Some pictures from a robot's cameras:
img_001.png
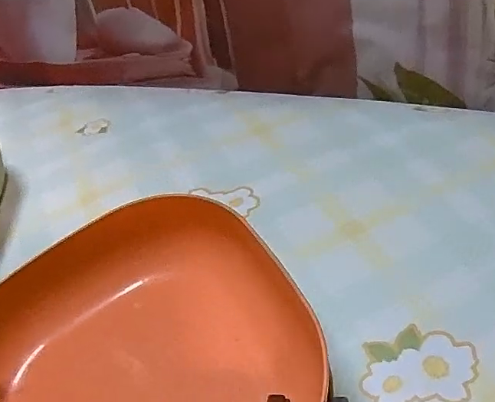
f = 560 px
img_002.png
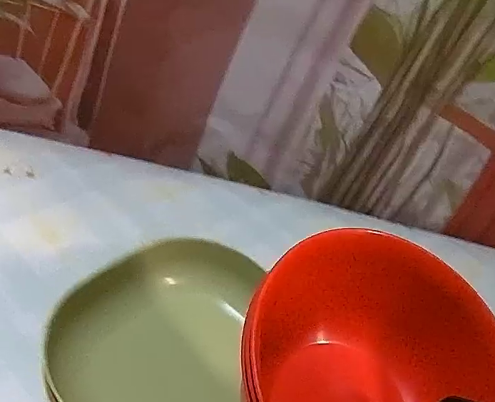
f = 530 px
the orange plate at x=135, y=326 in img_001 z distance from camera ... 21 centimetres.
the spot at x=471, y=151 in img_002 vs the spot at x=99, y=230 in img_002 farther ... The spot at x=471, y=151 in img_002.
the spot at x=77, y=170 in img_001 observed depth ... 36 centimetres.
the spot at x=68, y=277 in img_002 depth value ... 32 centimetres.
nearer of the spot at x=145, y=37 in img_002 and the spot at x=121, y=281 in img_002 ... The spot at x=121, y=281 in img_002.
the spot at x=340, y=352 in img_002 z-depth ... 20 centimetres.
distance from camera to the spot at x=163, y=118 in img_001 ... 39 centimetres.
